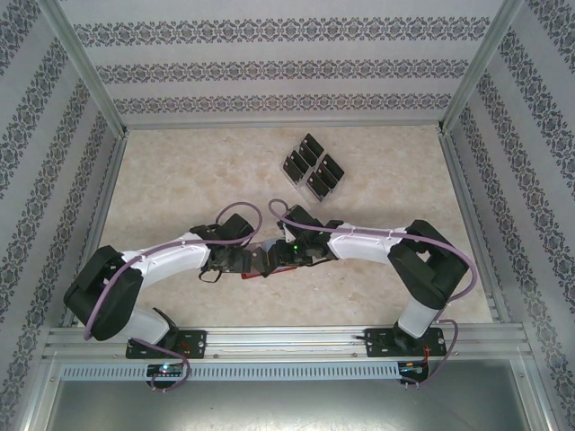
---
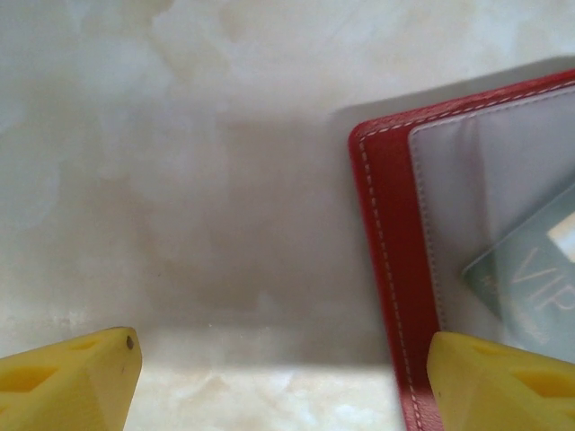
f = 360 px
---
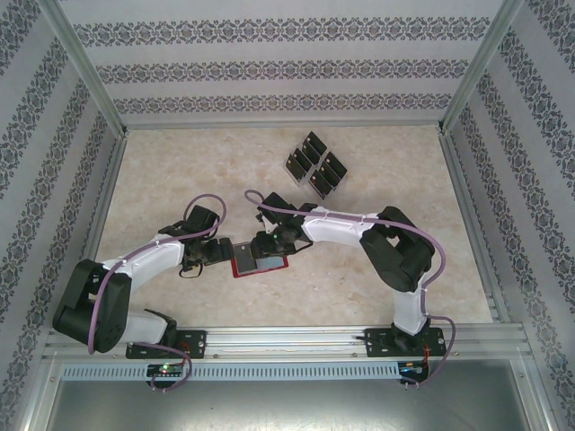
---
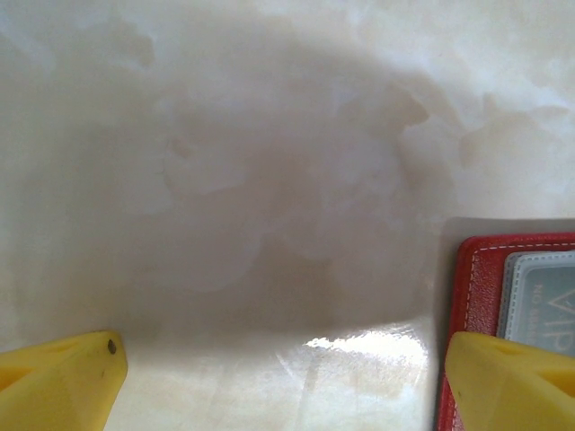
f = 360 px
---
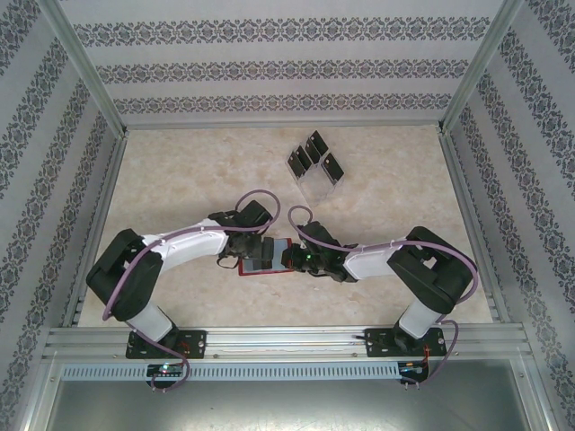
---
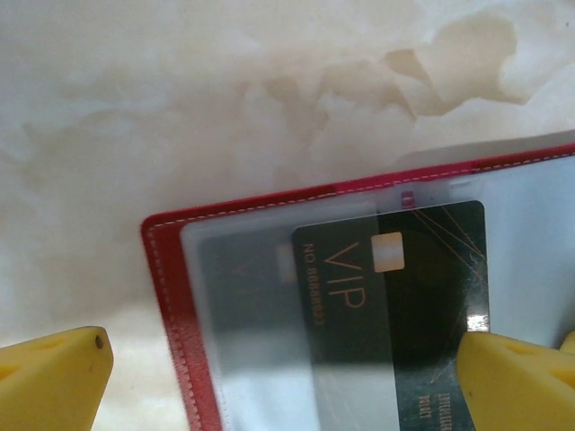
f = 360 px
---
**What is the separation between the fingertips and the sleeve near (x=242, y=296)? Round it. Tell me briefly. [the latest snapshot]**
About 0.02 metres straight-line.

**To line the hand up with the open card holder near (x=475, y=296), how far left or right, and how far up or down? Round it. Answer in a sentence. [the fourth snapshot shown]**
Translate 0.06 metres right and 0.01 metres up.

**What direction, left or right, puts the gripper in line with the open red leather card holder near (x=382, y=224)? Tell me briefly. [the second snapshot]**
Right!

